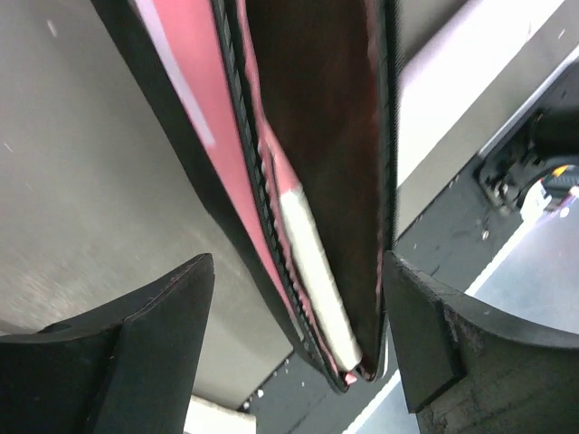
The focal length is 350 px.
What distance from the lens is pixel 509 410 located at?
6.3cm

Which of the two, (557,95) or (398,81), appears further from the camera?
(557,95)

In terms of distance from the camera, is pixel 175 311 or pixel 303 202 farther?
pixel 303 202

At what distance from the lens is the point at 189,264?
129mm

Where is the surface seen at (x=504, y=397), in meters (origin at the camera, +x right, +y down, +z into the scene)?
(0.037, 0.032, 0.062)

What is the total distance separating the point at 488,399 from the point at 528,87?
1.441 feet

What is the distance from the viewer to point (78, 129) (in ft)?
0.813

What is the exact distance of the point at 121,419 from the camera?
0.076 meters

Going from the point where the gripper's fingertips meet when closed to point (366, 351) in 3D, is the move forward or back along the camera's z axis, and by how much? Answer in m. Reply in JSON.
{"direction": "forward", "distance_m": 0.104}

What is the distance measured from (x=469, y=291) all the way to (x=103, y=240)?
384mm

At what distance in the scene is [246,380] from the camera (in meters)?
0.330

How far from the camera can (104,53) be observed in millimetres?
246

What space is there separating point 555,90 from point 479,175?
5.50 inches

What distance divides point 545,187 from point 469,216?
4.93 inches

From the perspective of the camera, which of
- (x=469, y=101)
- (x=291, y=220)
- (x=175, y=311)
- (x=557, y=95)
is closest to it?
(x=175, y=311)

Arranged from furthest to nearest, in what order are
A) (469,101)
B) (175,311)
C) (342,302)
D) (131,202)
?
1. (469,101)
2. (131,202)
3. (342,302)
4. (175,311)

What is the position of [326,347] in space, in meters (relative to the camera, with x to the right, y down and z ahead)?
(0.023, 0.093, 0.251)

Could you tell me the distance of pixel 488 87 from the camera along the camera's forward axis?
374 millimetres

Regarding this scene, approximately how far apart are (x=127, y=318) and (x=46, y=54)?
0.239 metres

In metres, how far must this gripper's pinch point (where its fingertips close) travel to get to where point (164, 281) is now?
0.057

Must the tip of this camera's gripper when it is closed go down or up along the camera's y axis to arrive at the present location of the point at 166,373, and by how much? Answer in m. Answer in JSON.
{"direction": "down", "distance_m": 0.024}

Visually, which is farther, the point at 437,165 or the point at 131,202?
the point at 437,165

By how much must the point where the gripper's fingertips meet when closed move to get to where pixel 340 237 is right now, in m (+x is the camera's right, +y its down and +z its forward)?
(0.026, -0.008, 0.056)

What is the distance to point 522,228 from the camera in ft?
1.400

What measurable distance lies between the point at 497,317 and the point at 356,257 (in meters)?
0.125

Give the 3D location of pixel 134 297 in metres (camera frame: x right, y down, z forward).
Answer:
(-0.044, 0.022, 0.097)

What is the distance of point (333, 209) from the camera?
0.198 m
